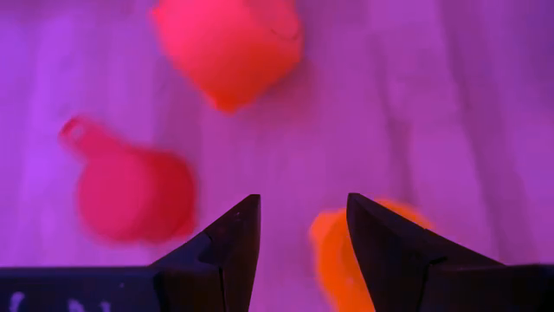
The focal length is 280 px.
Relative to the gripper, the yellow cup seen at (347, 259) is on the right.
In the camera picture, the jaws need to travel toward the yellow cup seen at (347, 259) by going down.
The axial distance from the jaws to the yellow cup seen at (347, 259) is 0.04m.
